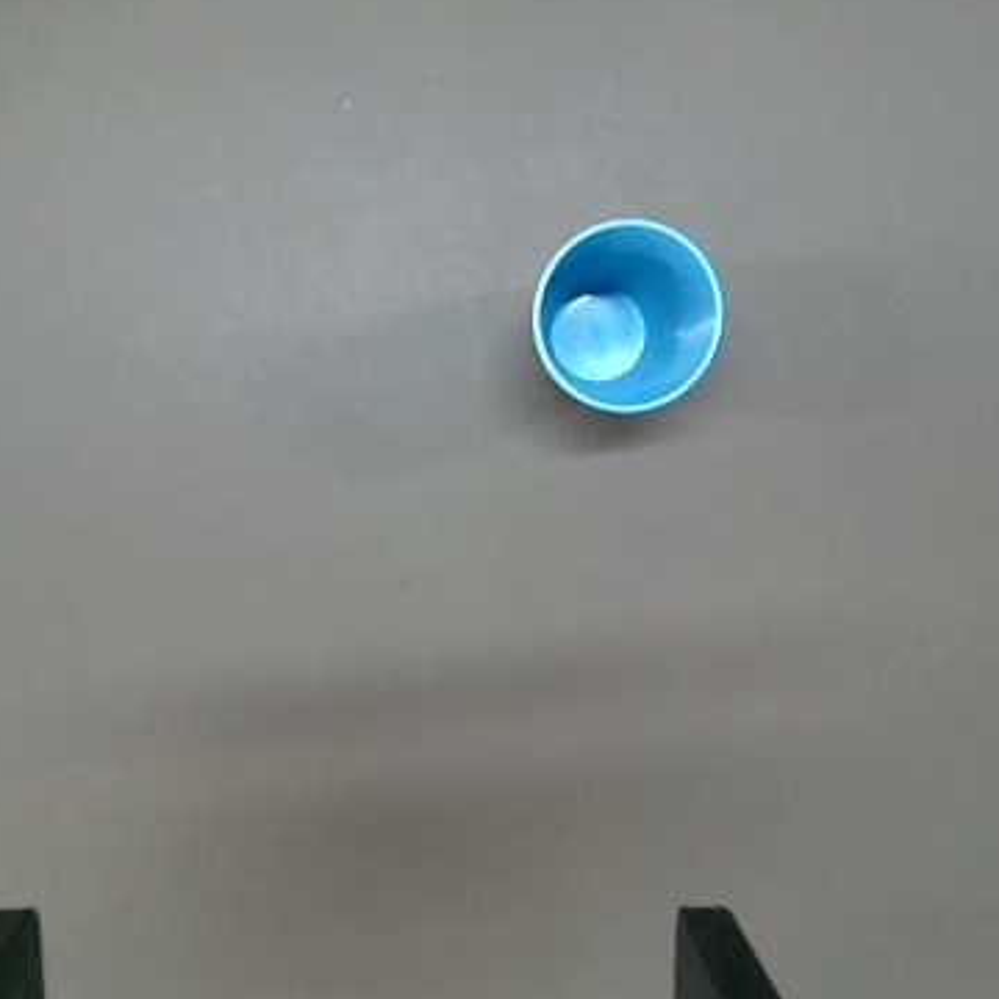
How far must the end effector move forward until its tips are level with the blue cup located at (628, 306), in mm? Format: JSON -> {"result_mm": 382}
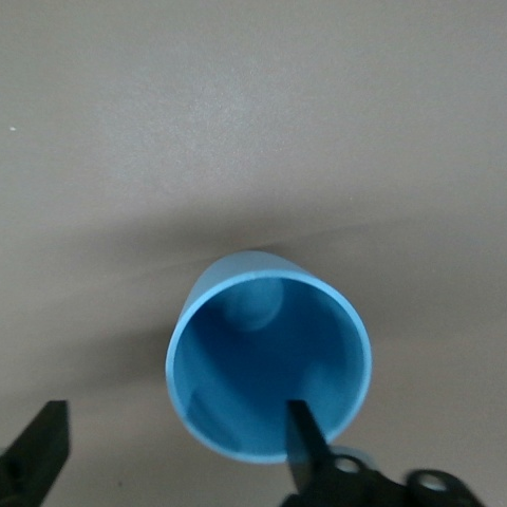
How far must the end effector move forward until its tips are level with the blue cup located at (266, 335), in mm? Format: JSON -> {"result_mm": 90}
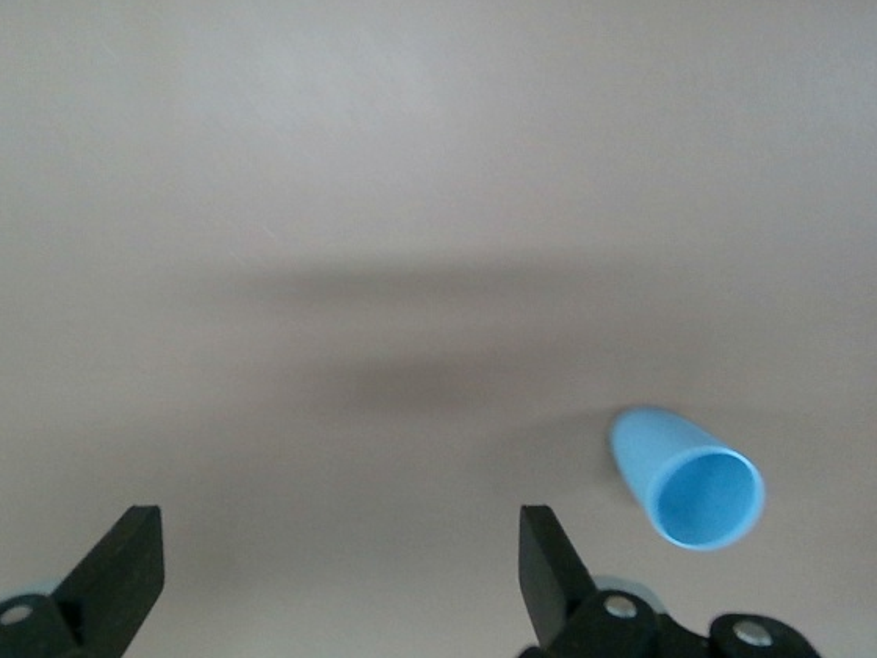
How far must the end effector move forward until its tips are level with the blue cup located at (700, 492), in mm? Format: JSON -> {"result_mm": 288}
